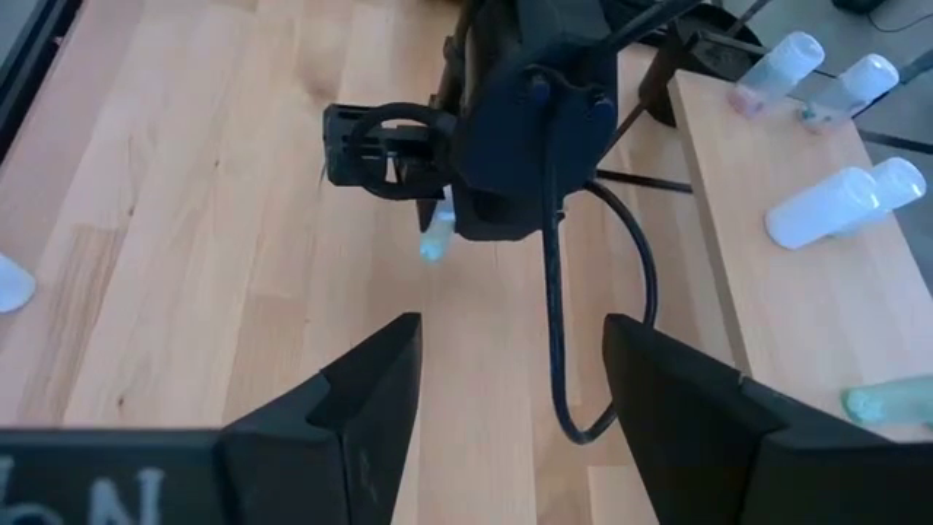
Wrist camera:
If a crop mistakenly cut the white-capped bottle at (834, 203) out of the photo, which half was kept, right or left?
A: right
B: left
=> B
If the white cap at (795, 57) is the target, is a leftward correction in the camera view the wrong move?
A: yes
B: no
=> A
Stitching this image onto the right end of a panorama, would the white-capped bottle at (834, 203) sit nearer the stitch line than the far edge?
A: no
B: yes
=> A
